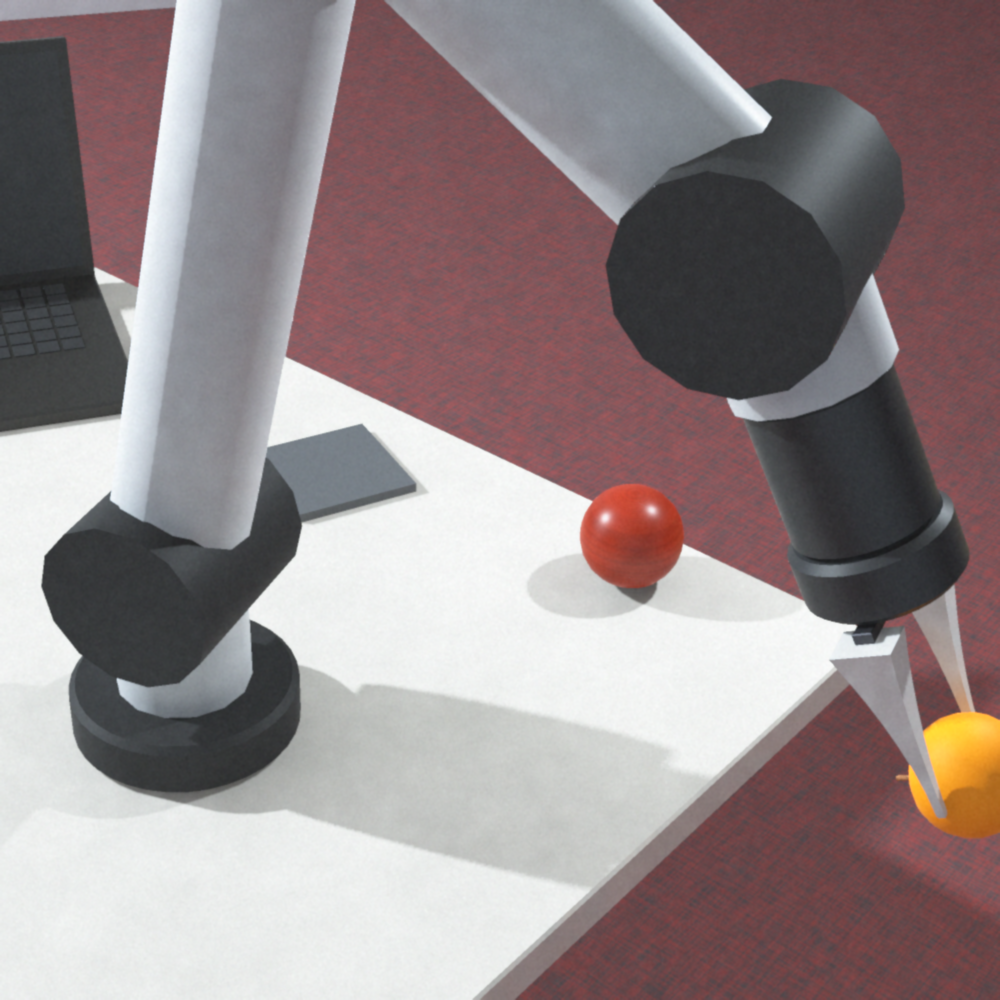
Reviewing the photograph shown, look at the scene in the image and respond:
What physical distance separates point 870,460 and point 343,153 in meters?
3.16

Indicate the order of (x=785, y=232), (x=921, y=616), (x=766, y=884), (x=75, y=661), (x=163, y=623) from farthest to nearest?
(x=766, y=884) → (x=75, y=661) → (x=163, y=623) → (x=921, y=616) → (x=785, y=232)

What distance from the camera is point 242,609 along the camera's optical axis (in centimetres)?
103.4

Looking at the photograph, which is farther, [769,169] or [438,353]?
[438,353]

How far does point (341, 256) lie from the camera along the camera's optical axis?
3.47m

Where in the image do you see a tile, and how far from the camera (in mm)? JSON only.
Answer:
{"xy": [339, 471], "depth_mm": 1332}

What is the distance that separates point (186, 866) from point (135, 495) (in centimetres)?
20.6

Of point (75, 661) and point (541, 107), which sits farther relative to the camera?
point (75, 661)

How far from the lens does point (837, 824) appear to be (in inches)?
88.76

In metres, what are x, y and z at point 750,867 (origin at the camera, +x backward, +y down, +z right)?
(-2.190, 0.432, 0.294)

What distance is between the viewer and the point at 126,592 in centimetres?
99.7

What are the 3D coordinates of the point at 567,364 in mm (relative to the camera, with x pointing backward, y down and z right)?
(-3160, -230, 114)

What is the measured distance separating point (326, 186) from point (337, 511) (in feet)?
8.24

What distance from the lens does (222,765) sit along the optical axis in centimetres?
105.5

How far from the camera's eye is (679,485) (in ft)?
9.39

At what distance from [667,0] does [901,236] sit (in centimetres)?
137.2

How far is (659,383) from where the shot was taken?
122.71 inches

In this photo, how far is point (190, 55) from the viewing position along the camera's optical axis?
830 millimetres
